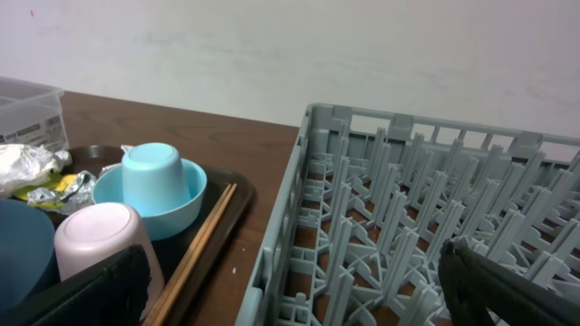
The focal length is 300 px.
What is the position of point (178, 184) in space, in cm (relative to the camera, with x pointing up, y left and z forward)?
(-2.4, 11.5, 31.2)

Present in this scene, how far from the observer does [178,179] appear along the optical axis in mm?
310

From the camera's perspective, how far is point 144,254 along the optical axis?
0.314ft

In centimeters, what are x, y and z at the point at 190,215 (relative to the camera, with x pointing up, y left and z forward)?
(-5.9, 10.6, 32.1)

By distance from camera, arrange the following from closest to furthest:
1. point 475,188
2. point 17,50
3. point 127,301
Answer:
1. point 127,301
2. point 475,188
3. point 17,50

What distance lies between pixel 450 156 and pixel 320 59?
0.932ft

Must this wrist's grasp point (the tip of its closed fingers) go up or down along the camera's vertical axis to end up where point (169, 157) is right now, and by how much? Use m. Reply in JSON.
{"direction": "up", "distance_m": 0.040}

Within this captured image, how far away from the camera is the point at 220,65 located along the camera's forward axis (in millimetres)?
597

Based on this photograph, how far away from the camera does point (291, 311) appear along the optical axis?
0.821ft

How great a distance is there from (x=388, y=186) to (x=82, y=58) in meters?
0.70

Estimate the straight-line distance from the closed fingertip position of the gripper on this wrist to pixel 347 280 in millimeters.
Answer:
114

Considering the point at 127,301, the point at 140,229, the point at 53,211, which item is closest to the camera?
the point at 127,301

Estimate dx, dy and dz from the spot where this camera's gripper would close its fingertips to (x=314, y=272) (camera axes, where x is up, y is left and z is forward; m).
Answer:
(-0.073, -0.026, 0.191)

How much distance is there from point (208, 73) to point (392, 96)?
372 millimetres

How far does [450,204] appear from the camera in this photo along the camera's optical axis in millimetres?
291

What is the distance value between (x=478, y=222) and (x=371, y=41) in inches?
13.55

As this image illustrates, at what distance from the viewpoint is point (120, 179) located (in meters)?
0.34

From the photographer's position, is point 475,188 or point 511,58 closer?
point 475,188

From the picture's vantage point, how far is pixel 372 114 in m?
0.45

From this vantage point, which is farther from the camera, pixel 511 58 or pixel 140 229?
pixel 511 58

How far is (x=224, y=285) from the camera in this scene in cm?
28.0

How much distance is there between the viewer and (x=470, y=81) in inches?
20.40

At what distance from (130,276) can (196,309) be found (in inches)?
7.80

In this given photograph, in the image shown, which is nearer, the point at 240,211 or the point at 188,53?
the point at 240,211

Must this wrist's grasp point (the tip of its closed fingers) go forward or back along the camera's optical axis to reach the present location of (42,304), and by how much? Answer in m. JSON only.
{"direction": "back", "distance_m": 0.034}

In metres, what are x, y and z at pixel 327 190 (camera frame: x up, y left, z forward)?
(-0.039, -0.055, 0.401)

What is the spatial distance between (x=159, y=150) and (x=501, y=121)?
0.58m
